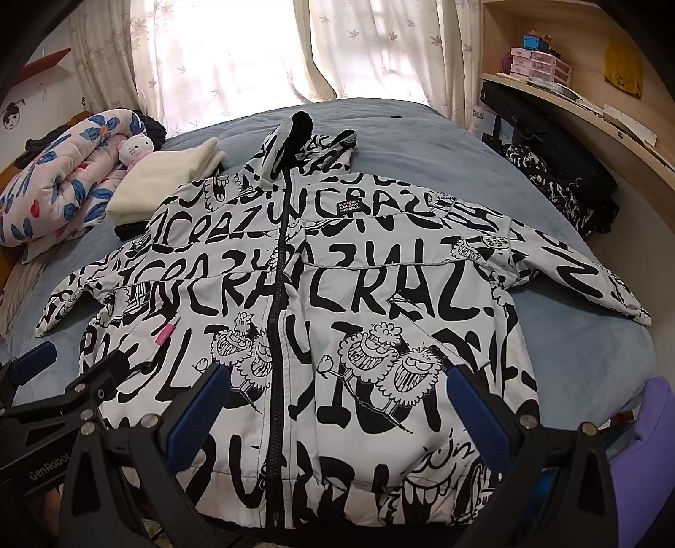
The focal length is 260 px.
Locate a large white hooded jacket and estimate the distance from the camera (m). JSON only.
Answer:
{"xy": [380, 295], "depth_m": 0.302}

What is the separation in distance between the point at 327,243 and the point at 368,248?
0.063 meters

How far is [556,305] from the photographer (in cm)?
25.2

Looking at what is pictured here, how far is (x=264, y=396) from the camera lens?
215 millimetres

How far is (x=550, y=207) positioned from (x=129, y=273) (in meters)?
0.864

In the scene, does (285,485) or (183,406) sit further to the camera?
(285,485)

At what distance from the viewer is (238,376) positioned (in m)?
0.229

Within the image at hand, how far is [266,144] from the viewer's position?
1.629 feet

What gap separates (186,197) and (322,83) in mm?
993

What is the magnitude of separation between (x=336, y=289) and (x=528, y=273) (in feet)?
0.810

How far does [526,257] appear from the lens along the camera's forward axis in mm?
255

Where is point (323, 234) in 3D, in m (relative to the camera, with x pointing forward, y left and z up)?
(0.391, 0.022, 0.086)

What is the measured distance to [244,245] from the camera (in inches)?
15.58

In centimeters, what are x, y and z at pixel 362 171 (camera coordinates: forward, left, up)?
(52.3, -5.2, 25.9)

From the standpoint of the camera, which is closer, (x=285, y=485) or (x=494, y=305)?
(x=285, y=485)

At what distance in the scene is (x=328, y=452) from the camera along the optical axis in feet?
0.539

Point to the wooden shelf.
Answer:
(583, 113)

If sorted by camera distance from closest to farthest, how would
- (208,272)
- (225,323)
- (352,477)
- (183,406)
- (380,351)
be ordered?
(183,406) < (352,477) < (380,351) < (225,323) < (208,272)

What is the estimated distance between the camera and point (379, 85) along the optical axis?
1.003 meters
